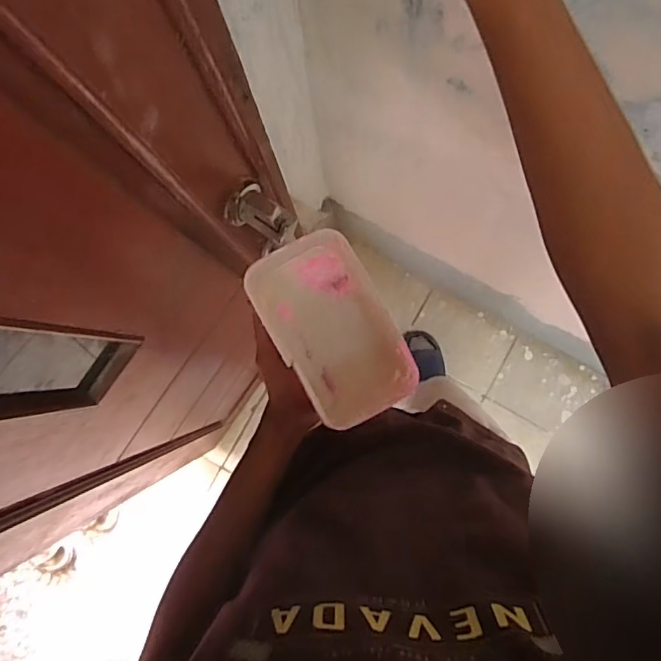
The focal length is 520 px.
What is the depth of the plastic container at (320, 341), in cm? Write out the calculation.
Edge pixels: (284, 244), (381, 412)
Real span: about 19.9 cm
Apparent span = sqrt((381 - 284)^2 + (412 - 244)^2) = 194 px
Distance from the camera = focal length * real span / apparent span = 520 * 19.9 / 194 = 53.3 cm
